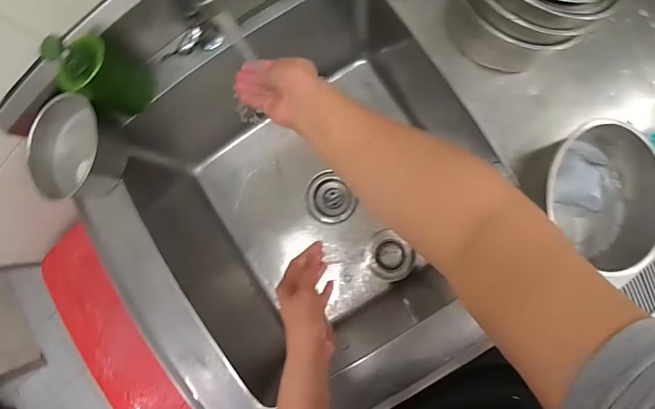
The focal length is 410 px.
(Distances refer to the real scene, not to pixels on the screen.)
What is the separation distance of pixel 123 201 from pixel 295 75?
372mm

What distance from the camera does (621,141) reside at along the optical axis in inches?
21.03

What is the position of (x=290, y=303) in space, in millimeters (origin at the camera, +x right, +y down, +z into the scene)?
(-44, 114, 465)

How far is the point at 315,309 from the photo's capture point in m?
0.47

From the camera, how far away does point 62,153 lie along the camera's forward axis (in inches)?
23.12

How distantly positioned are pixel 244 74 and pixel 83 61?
22.5 cm

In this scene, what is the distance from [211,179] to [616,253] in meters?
0.85

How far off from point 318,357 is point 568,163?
0.42m

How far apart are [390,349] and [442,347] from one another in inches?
2.99

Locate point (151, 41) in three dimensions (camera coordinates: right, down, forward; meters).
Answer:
(-0.292, -0.268, 0.591)

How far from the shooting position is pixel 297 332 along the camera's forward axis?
0.45m

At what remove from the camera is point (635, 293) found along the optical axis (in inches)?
51.96

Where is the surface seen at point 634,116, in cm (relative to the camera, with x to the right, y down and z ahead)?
(50.3, -16.2, 53.3)

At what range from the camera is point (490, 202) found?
27.4cm

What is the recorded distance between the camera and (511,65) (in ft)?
1.84

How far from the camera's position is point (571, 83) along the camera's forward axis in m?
0.55

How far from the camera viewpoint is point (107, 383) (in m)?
0.91
